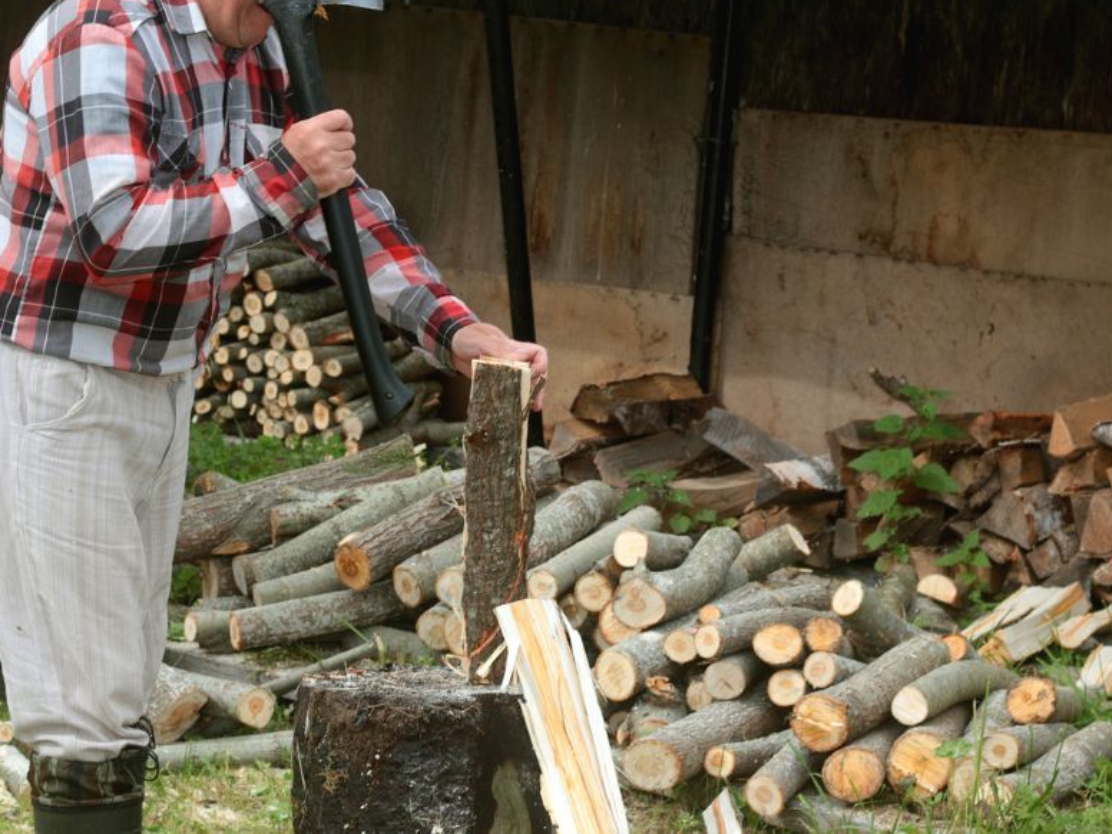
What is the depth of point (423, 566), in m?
5.96
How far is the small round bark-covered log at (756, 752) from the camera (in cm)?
509.0
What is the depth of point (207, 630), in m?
6.04
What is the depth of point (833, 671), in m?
5.24
